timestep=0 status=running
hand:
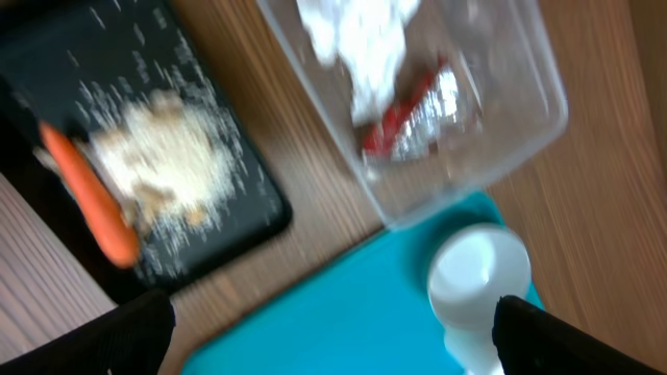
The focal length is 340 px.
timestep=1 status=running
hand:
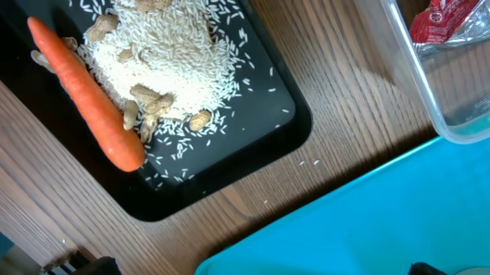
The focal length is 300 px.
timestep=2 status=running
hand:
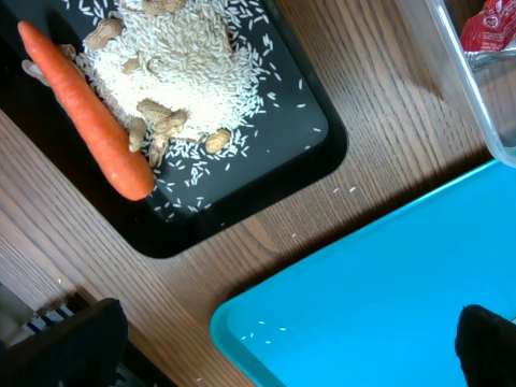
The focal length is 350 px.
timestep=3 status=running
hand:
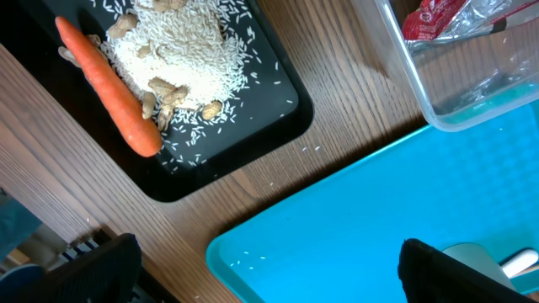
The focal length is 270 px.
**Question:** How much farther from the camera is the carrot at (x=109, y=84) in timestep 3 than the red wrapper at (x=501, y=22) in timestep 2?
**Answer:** 4.7cm

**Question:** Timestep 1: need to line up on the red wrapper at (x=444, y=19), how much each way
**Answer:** right by 11.8cm, then up by 7.3cm

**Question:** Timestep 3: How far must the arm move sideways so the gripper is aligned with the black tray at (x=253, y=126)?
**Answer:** left by 1.7cm

